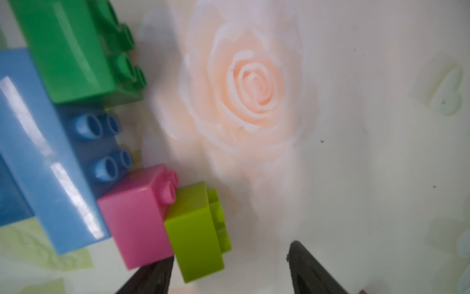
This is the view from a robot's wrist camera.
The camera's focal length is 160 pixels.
The correct sideways move for the gripper to avoid the green brick seen at 194,225 is to the right.
As viewed by the camera, the gripper fingers sit, relative to the pink brick seen at 134,204, on the right.
